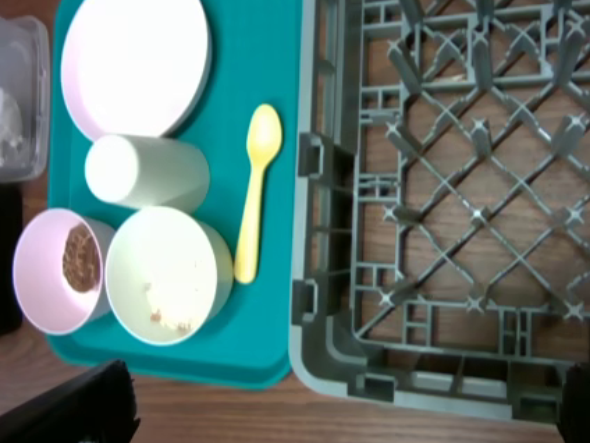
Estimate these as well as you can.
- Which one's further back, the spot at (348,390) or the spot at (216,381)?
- The spot at (216,381)
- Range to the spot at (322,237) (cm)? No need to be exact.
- 32 cm
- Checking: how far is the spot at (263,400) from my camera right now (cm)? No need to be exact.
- 41 cm
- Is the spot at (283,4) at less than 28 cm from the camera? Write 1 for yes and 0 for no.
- 0
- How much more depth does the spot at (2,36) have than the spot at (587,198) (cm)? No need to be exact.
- 22 cm
